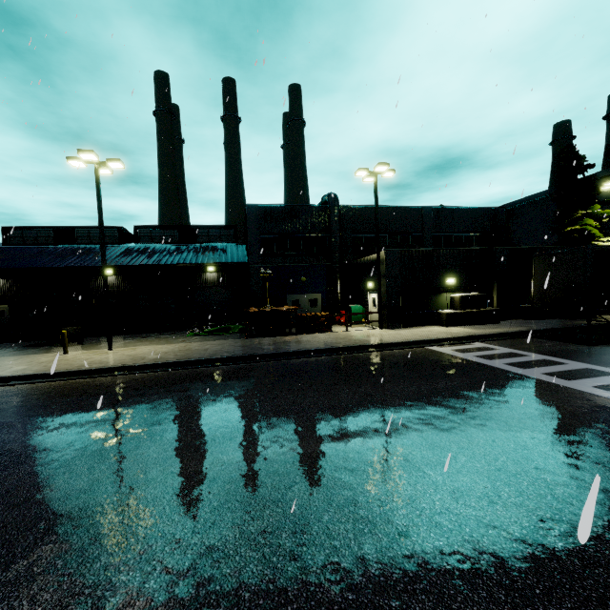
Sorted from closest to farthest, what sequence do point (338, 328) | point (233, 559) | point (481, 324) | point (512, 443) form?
point (233, 559), point (512, 443), point (481, 324), point (338, 328)

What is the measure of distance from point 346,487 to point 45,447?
602cm

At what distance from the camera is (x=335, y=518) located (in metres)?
3.82

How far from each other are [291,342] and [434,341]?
7.10 metres

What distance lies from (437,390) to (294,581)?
256 inches

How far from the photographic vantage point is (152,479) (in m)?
4.82

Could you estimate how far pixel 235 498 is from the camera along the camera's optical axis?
4289mm

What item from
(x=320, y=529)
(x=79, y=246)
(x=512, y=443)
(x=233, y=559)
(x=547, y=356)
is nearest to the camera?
(x=233, y=559)

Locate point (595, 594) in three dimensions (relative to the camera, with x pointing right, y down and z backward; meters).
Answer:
(2.61, 2.60, -2.75)

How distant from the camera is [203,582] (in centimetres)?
304

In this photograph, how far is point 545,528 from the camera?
350 centimetres

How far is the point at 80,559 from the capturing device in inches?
133

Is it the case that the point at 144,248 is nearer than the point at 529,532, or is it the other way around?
the point at 529,532

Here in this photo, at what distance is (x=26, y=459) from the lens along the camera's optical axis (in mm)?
5633

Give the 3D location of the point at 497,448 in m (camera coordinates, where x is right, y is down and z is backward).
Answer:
(3.31, 2.47, -5.25)

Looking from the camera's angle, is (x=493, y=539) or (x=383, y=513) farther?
(x=383, y=513)

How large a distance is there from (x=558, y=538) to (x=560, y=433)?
305 centimetres

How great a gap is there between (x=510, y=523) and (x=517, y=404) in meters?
4.32

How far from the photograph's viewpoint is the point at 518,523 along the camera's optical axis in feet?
11.8

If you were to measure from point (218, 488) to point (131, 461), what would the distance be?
200 centimetres

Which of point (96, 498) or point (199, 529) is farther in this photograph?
point (96, 498)

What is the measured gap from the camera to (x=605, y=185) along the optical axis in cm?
2361

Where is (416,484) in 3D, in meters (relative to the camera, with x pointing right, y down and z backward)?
(1.61, 2.59, -4.39)
